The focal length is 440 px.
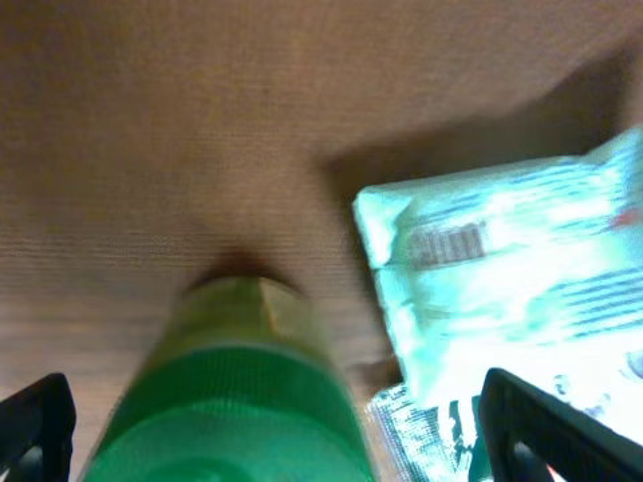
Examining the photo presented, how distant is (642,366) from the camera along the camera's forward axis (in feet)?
0.577

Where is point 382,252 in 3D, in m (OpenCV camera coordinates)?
(0.021, 0.004, 0.154)

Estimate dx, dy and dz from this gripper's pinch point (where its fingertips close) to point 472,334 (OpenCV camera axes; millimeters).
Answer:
(59, -3, 53)

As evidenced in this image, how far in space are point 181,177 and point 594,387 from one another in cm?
17.3

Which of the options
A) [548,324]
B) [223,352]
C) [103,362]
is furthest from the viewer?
[103,362]

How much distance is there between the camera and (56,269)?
155 millimetres

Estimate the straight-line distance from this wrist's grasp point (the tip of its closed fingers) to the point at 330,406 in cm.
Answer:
1.2

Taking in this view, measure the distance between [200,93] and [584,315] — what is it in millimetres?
146

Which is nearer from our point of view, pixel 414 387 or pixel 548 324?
pixel 548 324

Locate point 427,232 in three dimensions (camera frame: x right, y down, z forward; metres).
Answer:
(0.034, -0.003, 0.147)

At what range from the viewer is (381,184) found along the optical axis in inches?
6.49

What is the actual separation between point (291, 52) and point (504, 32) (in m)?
0.076

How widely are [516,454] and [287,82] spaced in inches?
5.04

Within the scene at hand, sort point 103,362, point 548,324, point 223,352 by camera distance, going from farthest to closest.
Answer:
point 103,362 → point 548,324 → point 223,352

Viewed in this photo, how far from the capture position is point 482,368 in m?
0.151

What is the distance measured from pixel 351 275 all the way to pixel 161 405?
0.099 metres

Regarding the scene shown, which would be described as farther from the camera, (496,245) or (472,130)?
(472,130)

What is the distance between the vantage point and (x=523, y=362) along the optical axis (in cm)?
14.6

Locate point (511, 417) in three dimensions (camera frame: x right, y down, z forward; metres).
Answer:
(0.036, 0.034, 0.086)

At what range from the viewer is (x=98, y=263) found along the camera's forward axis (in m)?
0.157

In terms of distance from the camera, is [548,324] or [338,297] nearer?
[548,324]

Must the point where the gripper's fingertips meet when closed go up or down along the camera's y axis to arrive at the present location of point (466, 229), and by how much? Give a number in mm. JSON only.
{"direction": "up", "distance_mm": 38}

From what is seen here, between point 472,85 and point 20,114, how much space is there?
162 millimetres

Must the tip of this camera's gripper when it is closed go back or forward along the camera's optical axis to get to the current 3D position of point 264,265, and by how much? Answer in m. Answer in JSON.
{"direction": "forward", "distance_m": 0.070}

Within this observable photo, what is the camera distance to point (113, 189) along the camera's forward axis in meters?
0.152

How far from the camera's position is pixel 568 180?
0.480 feet

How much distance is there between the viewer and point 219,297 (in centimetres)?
14.2
